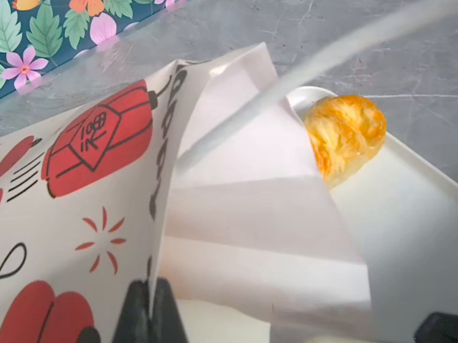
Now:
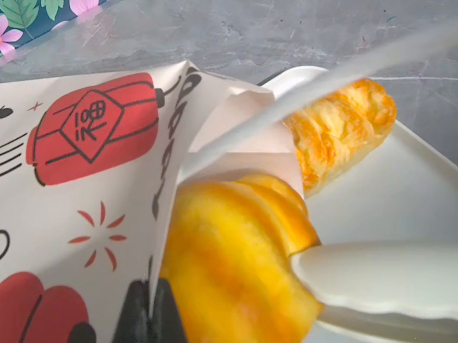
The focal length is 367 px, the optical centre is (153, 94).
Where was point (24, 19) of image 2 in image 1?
[49, 49]
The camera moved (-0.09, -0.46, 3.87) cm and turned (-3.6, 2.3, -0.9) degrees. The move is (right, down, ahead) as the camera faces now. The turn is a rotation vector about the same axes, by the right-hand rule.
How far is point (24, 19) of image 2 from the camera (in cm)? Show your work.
Same point in image 1: (49, 49)
Lens distortion: small
Without the rotation = (49, 49) rotated by (3.6, -2.3, 0.9) degrees = (33, 23)
Disparity in x = 33 − 24 = 9 px, too small to triangulate
Estimated depth ≈ 46.1 cm
